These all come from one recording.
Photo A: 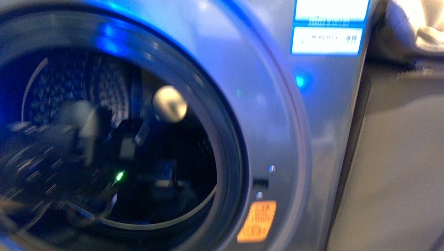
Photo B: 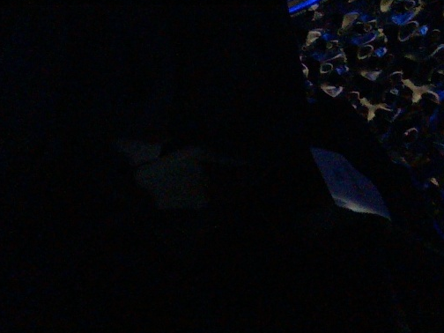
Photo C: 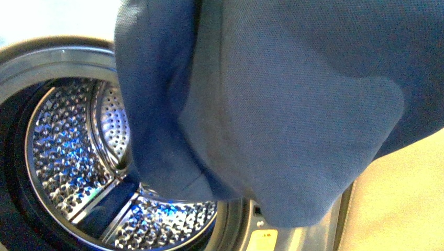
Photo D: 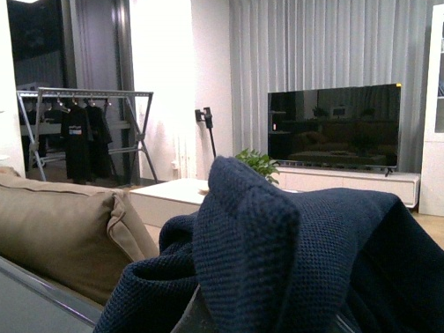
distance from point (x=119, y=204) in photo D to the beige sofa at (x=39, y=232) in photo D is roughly 18.7 cm
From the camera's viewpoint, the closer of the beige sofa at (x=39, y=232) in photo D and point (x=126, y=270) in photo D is point (x=126, y=270) in photo D.
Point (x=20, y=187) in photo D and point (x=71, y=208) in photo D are 25.9 cm apart.
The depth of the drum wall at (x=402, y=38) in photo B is 27.9 cm.
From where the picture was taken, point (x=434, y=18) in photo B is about 27.1 cm away.
